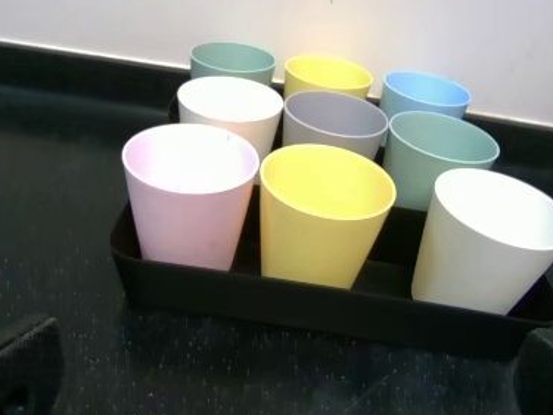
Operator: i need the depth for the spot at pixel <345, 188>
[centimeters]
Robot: The camera is 29.5 centimeters from the spot at pixel <345, 188>.
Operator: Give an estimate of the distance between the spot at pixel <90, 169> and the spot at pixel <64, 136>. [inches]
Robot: It's about 2.6 inches.
